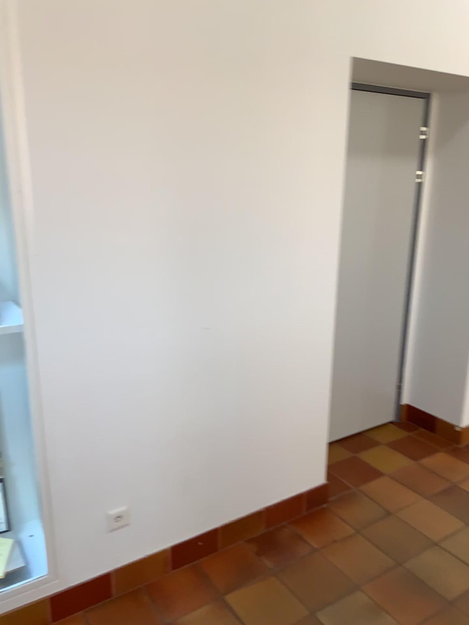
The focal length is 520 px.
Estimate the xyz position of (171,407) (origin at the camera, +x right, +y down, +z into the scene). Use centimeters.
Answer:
(-25, 40, 204)

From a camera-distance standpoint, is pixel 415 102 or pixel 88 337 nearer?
pixel 88 337

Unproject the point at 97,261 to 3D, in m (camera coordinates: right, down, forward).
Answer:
(-0.46, -0.15, 1.75)

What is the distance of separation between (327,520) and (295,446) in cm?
40

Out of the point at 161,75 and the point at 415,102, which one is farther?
the point at 415,102

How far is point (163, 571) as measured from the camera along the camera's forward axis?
216 centimetres

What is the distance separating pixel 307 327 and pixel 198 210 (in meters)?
0.78

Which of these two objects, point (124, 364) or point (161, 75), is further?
point (124, 364)

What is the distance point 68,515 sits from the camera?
6.21 feet

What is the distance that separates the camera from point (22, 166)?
1555mm

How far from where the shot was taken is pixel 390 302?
3.28m

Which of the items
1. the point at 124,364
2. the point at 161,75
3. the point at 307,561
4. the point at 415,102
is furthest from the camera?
the point at 415,102

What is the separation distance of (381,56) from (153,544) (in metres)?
2.28

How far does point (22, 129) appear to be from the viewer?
1531 millimetres

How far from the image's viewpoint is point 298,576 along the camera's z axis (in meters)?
2.16

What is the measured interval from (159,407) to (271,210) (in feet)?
2.96

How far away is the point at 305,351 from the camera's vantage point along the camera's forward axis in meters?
2.37

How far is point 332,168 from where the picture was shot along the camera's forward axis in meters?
2.22

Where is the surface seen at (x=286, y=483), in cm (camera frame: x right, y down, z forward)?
(25, 86, 250)

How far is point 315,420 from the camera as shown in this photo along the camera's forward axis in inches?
98.7

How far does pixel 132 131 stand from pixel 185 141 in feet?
0.66

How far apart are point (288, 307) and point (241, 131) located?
0.76 m

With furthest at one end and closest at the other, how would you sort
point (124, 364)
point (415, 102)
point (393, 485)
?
point (415, 102) > point (393, 485) > point (124, 364)
